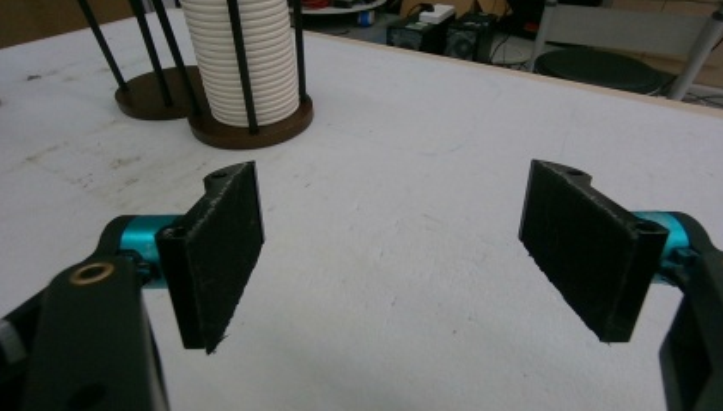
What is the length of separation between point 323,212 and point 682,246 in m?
0.19

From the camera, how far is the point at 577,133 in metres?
0.32

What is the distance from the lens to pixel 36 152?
0.30 meters

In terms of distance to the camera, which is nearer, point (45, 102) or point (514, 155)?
point (514, 155)

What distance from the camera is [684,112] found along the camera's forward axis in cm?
34.2

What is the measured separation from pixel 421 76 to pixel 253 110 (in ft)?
0.68

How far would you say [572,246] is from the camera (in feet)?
0.29

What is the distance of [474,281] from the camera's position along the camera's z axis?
19.8 centimetres

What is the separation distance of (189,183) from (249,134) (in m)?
0.06

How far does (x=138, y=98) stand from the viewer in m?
0.35

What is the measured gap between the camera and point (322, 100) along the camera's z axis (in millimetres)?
366

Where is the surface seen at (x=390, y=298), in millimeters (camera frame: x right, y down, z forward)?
(15, 47, 190)

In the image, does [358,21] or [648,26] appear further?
[358,21]

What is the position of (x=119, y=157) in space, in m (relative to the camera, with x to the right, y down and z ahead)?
(-0.190, -0.038, 0.291)

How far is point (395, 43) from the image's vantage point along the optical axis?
1618 millimetres

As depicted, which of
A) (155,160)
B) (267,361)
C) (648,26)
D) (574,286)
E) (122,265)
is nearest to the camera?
(122,265)

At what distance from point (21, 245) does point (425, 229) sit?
0.785 feet

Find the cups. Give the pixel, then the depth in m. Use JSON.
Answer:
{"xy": [253, 62], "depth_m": 0.272}
